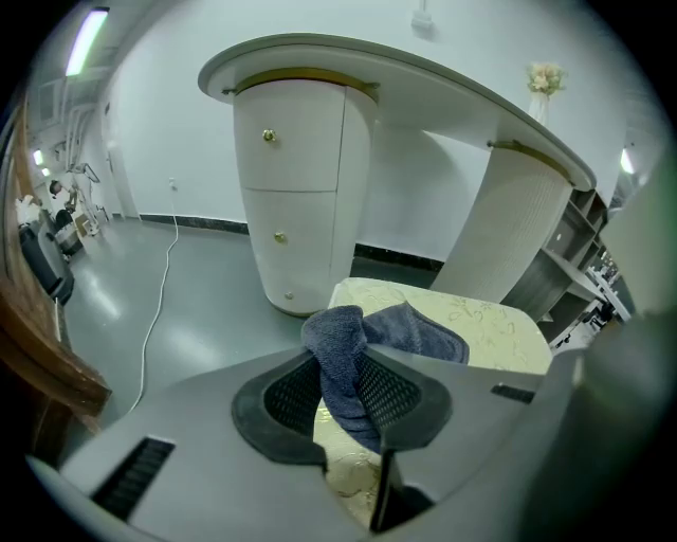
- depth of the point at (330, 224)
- 40 cm
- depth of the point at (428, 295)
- 18 cm
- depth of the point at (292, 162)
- 28 cm
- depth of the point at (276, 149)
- 25 cm
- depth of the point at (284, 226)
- 36 cm
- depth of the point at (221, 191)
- 88 cm
